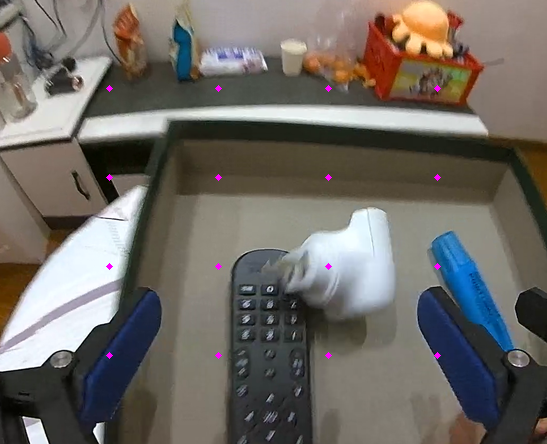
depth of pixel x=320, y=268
163 millimetres.
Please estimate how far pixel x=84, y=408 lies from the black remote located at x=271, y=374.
114 millimetres.
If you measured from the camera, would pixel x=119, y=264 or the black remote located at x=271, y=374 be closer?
The black remote located at x=271, y=374.
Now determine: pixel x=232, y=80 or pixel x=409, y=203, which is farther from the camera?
Pixel x=232, y=80.
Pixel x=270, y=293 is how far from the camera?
181 millimetres.
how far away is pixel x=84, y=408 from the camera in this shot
60 millimetres.
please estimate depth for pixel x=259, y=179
242 millimetres.
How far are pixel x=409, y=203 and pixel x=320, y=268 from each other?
126 millimetres.
